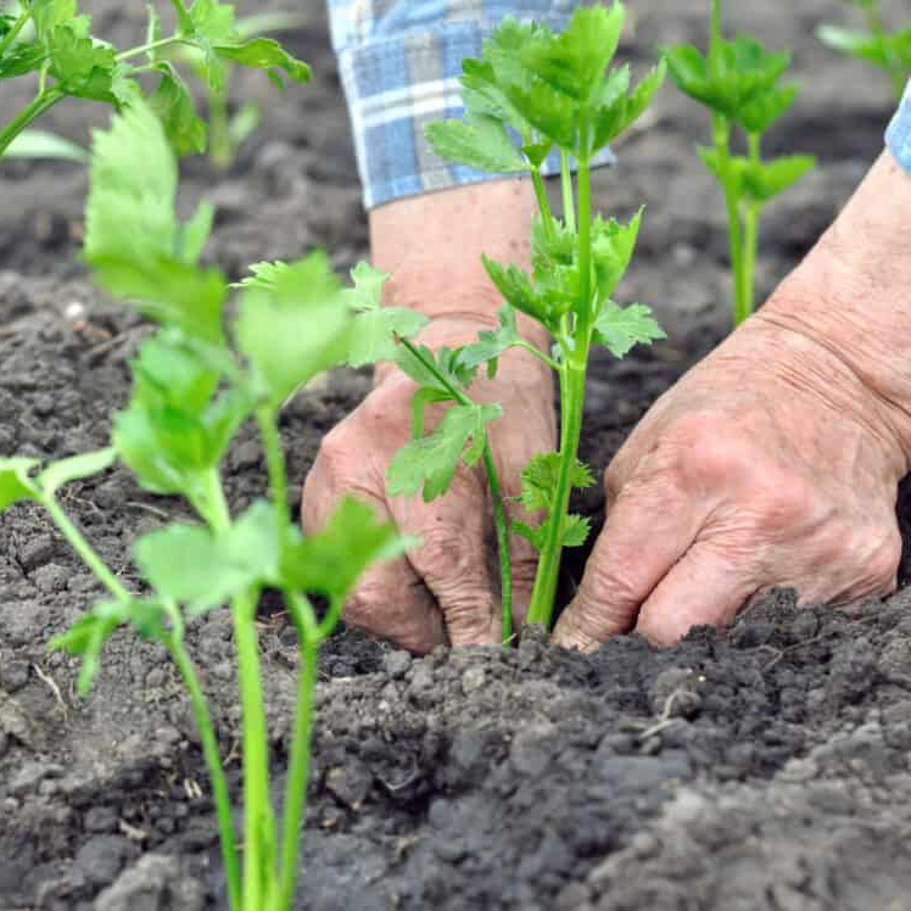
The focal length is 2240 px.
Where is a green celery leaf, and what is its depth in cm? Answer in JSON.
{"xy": [147, 227], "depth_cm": 55.6}
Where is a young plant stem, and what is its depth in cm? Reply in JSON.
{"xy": [566, 411], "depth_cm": 68.9}
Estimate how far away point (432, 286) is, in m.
0.855
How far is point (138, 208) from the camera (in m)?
0.557
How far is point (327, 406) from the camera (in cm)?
95.5
